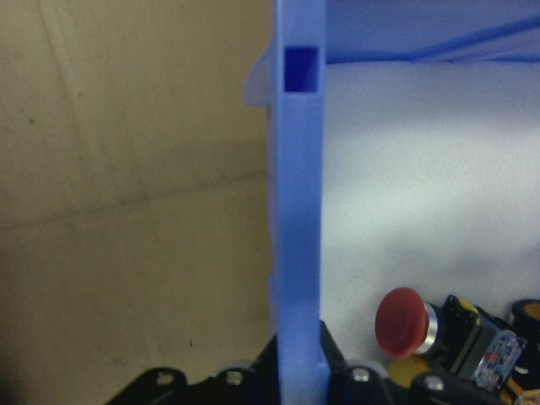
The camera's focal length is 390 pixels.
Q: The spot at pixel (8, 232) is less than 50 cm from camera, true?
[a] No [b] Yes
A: [b]
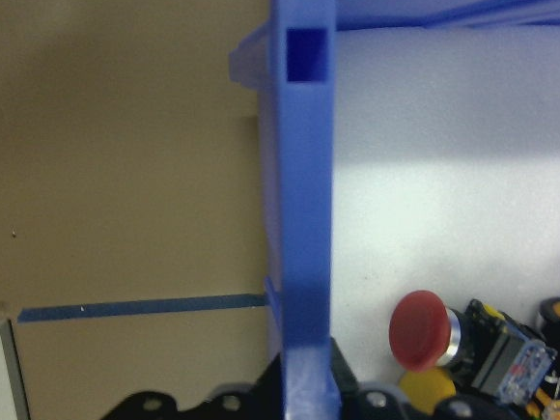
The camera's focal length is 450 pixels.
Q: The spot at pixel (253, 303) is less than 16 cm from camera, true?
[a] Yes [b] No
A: [b]
